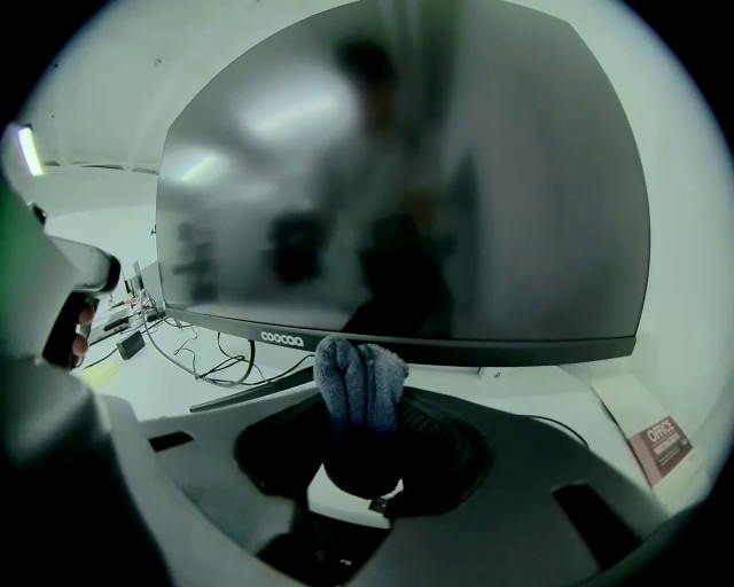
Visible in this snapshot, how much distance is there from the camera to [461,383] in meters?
0.217

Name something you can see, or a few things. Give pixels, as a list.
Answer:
- bunched blue-grey cloth (358, 377)

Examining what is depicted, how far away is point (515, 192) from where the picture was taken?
0.088 meters
